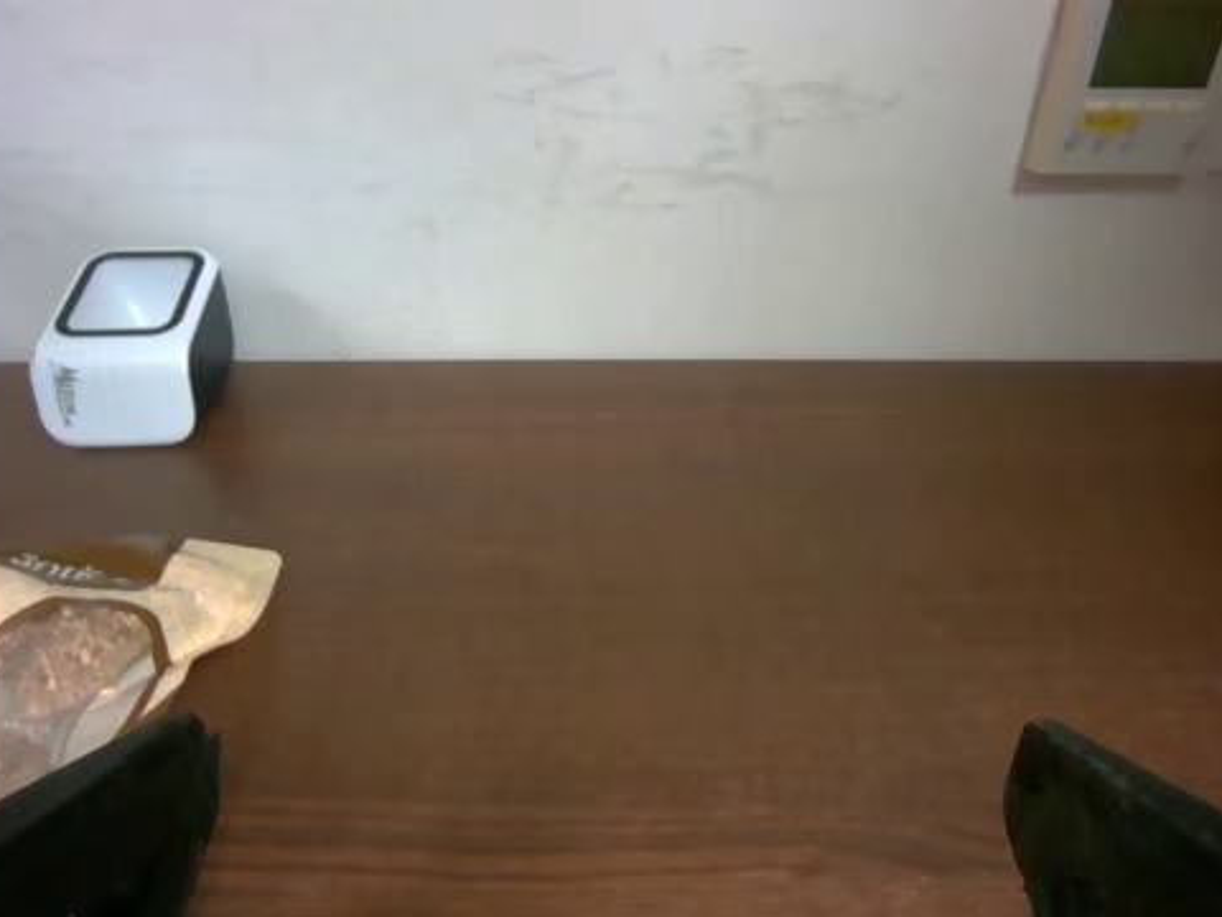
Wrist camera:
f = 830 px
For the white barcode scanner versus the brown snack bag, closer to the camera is the brown snack bag.
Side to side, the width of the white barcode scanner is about 11.6 centimetres.
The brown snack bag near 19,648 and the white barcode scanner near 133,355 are 23.1 centimetres apart.
